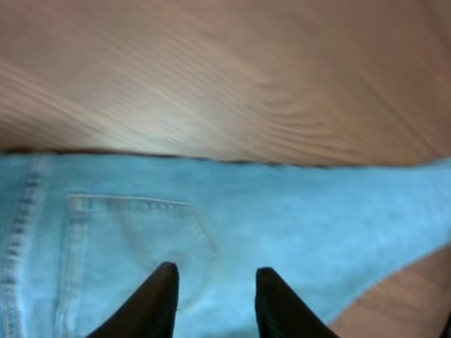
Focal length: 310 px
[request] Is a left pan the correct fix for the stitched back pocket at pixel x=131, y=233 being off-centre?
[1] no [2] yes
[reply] [2] yes
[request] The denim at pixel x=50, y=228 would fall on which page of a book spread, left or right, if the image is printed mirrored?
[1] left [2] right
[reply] [2] right
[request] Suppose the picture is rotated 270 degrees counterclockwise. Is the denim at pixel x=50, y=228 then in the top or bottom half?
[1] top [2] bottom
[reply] [1] top
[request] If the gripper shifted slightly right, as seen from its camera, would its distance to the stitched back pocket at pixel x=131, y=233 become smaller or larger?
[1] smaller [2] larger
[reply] [2] larger
